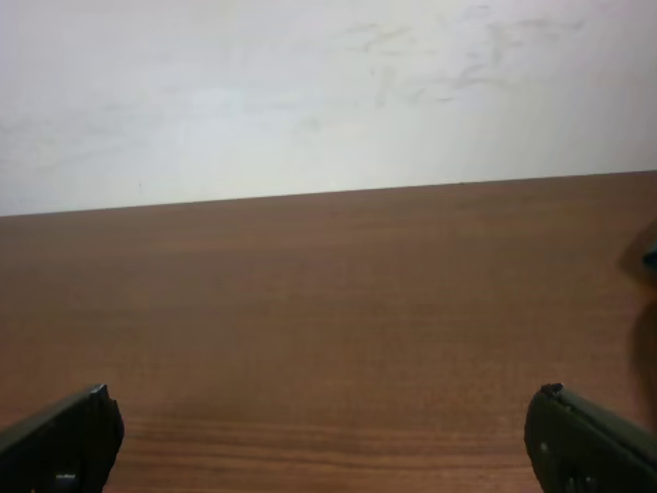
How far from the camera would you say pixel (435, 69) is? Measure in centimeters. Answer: 54.2
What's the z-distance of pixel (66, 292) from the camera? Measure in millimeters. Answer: 468
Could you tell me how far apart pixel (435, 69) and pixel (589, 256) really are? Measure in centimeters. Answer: 28.0
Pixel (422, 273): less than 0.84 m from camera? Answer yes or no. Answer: Yes
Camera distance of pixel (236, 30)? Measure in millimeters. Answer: 532
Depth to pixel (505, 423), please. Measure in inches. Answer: 11.0
